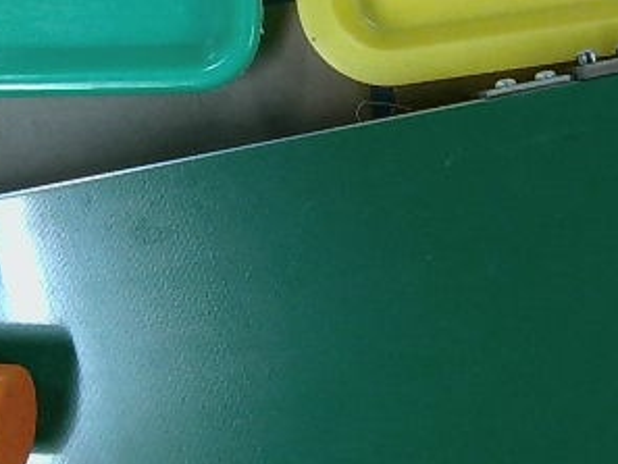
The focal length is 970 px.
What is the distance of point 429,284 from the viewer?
0.369 m

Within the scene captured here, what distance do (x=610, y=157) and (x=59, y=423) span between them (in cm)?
23.8

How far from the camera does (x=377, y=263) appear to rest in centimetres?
36.9

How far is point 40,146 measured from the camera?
444mm

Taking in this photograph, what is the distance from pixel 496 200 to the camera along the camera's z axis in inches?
14.30

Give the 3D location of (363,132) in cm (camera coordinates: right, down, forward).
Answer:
(2.0, -3.7, 36.4)

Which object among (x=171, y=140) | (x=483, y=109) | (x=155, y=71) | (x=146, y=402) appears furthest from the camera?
(x=171, y=140)

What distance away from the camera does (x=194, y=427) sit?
0.383 metres

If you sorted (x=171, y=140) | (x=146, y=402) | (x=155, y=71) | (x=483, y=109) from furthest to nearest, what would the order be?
(x=171, y=140) > (x=155, y=71) > (x=146, y=402) > (x=483, y=109)

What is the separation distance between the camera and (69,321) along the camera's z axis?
383mm

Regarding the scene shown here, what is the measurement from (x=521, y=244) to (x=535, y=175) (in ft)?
0.087

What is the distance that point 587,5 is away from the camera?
1.347ft

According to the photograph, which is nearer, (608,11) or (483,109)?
(483,109)

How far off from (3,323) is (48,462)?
0.059 meters

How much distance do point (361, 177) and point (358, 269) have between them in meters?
0.035

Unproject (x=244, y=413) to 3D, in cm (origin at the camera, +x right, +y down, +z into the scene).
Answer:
(-2.5, 7.1, 38.0)

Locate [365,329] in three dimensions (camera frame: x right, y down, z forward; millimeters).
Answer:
(22, 38, 373)

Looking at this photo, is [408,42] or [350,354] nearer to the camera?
[350,354]

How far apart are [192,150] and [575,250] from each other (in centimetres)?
17.7

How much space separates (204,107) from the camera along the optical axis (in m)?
0.436

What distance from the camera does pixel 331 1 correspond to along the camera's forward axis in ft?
1.295

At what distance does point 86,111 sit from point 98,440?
148 millimetres

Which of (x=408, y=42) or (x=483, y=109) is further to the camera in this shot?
(x=408, y=42)
